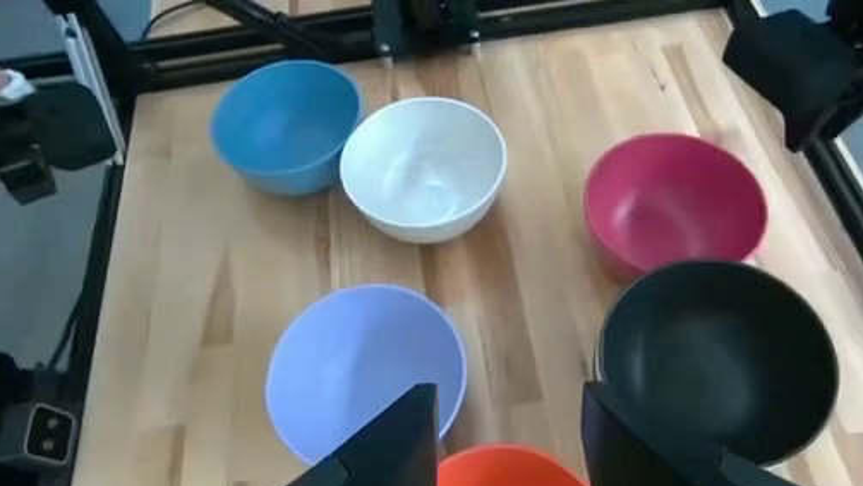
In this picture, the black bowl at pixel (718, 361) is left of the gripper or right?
Right, that's it.
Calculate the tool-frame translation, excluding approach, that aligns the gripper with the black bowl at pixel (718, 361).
You'd move 18.7 cm to the right and 13.1 cm down.
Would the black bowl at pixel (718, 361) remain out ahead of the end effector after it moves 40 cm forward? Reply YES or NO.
NO
